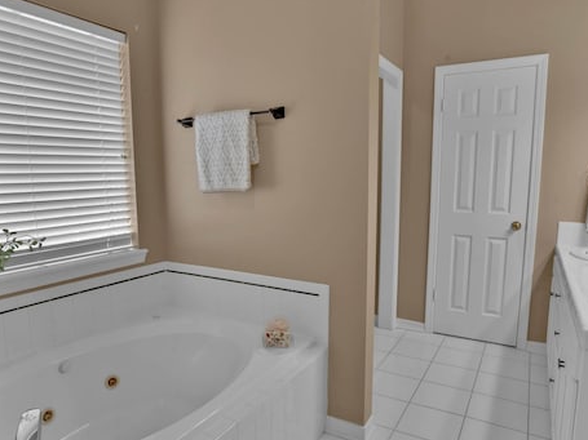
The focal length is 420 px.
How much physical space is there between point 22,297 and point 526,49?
336 centimetres

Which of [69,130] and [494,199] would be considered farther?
[494,199]

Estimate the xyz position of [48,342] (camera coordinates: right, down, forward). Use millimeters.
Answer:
(-1193, 597, 1990)

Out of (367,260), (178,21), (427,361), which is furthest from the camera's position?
(427,361)

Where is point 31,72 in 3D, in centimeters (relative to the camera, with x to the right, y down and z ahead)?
(-119, -67, 189)

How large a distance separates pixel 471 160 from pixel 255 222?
180cm

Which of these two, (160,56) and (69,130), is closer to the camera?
(69,130)

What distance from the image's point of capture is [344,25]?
6.18 ft

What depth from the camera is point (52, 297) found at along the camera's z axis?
2007 mm

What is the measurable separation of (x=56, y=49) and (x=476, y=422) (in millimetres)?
2836

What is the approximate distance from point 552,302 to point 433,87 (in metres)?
1.73

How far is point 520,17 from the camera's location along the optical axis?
114 inches

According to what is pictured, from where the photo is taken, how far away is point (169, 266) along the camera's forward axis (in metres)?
2.60

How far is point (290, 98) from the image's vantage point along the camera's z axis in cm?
206

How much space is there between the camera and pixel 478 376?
8.92ft

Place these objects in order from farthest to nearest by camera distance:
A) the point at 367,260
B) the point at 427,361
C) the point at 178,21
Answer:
the point at 427,361 > the point at 178,21 > the point at 367,260

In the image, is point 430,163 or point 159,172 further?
point 430,163

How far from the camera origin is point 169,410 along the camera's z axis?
2139mm

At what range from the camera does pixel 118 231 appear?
7.70 feet

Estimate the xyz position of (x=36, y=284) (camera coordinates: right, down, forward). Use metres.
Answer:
(-1.21, 0.30, 1.93)

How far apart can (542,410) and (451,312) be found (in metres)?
1.05

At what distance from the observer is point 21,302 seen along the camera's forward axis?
1877 millimetres

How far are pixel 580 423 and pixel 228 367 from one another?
1.49 metres
